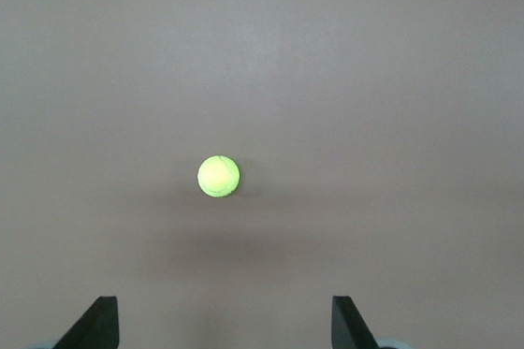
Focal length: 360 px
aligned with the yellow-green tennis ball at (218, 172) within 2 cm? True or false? False.
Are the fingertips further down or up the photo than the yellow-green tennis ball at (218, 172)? Down.
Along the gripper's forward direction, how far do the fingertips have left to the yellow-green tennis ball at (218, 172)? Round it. 0.40 m.
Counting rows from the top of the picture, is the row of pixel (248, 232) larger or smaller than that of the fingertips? Smaller.
